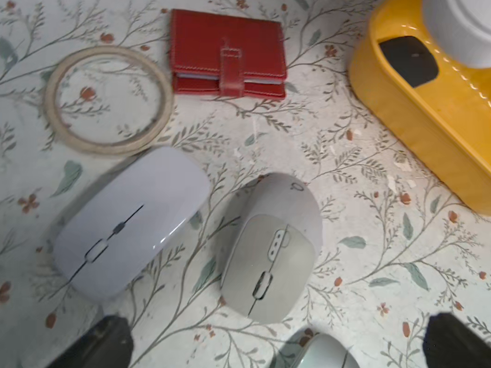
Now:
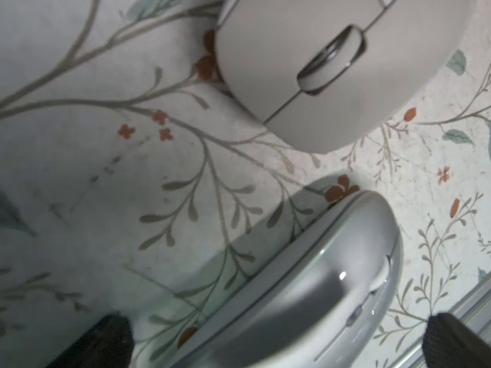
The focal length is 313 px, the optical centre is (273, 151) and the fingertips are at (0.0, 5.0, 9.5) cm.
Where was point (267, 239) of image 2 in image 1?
out of view
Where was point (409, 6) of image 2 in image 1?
[282, 257]
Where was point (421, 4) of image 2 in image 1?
[288, 253]
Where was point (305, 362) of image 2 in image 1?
out of view
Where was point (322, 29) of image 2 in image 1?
[254, 276]
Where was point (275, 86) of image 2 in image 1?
[246, 300]
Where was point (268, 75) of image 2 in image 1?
[243, 296]
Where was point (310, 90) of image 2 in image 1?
[258, 298]
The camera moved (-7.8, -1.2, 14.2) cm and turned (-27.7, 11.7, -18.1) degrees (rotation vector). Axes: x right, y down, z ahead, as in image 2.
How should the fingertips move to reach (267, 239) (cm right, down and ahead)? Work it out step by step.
Same point in image 1: out of view, so can't triangulate
Depth by eye ≈ 11.8 cm
Right of the camera ≈ -0.2 cm
Down from the camera ≈ 3.1 cm
Offset = (right, down, depth) − fingertips = (-0.2, 3.1, 11.8) − (0.0, 5.0, 9.5) = (-0.2, -1.9, 2.3) cm
Between the fingers? no
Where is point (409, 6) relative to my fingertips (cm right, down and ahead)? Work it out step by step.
Same point in image 1: (282, 257)
Lens distortion: small
Corrected for the turn = (282, 257) rotated by (27.7, -11.7, 18.1) degrees = (209, 91)
Parallax in x = 209 − 409 = -200 px
Pixels from centre = 209 − 273 = -64 px
Depth = (focal length × move right − pixels from centre × move ahead) ÷ parallax = (313 × (-7.8) − (-64) × 14.2) ÷ (-200) = (-2441.4 − (-908.8)) ÷ (-200) = -1532.6 ÷ (-200) = 7.7 cm
Right of the camera ≈ 3.3 cm
Down from the camera ≈ -3.3 cm
Offset = (right, down, depth) − fingertips = (3.3, -3.3, 7.7) − (0.0, 5.0, 9.5) = (3.3, -8.3, -1.8) cm
Between the fingers? no
